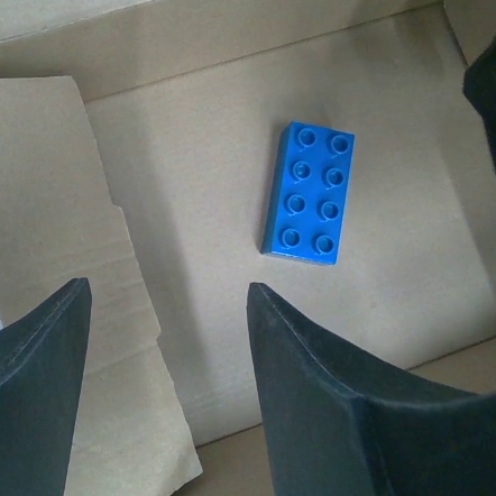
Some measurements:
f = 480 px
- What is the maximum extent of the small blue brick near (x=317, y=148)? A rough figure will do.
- 0.06 meters.
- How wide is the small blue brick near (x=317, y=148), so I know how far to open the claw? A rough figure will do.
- 0.04 meters.
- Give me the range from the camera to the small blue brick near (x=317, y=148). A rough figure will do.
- 0.23 meters.
